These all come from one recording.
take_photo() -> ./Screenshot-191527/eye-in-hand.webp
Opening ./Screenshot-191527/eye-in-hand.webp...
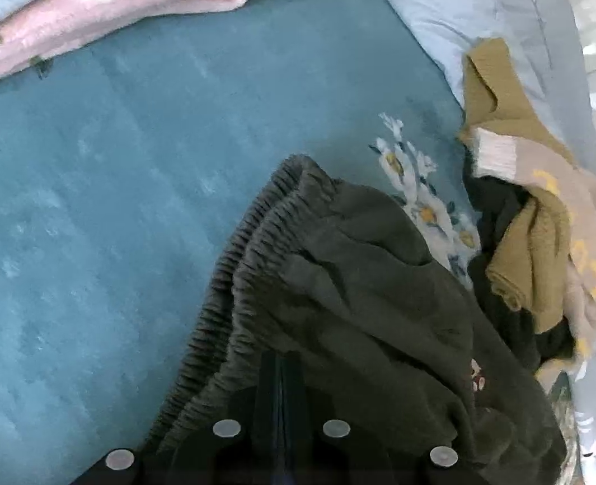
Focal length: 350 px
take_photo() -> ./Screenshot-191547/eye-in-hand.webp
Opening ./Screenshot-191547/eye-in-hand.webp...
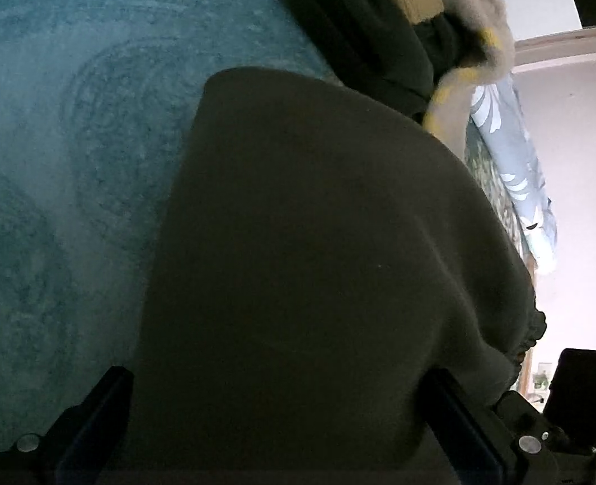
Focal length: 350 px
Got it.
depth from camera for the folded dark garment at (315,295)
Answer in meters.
0.101
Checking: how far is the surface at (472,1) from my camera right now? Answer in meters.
0.211
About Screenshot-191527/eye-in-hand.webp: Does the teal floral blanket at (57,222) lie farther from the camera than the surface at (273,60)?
no
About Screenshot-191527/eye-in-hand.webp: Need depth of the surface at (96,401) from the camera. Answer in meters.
0.156
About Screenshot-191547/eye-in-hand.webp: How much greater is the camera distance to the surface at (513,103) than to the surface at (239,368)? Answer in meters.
0.493
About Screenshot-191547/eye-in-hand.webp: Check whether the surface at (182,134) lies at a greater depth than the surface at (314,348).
yes
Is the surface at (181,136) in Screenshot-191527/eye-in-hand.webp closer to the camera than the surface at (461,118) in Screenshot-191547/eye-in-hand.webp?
yes
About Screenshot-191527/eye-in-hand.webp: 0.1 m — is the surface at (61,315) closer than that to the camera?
no
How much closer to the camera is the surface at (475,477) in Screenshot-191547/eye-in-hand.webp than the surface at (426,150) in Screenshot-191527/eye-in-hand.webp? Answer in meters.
0.292
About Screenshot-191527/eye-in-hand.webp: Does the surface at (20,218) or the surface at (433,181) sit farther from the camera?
surface at (433,181)
